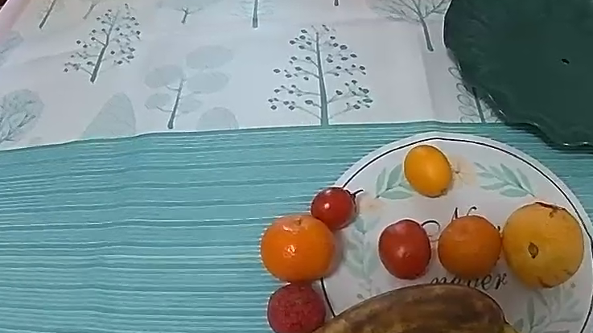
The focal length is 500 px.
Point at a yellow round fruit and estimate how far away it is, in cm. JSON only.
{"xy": [542, 244], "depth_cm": 27.7}
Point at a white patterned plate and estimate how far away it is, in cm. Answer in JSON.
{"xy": [582, 309], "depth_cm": 30.2}
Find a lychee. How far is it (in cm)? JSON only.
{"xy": [294, 310], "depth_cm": 27.8}
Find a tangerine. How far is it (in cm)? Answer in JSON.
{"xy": [297, 246], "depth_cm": 28.8}
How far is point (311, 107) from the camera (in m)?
0.39
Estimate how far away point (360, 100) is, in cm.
39.7
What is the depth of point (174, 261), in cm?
32.4
